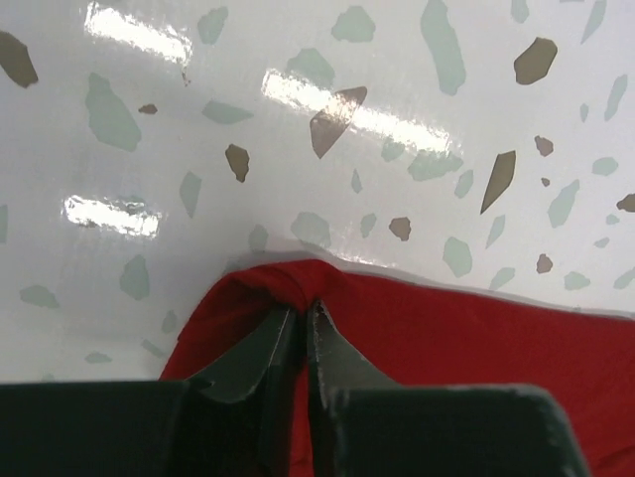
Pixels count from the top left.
measured fingertip distance to the red cloth at (x=424, y=335) (inches): 2.3
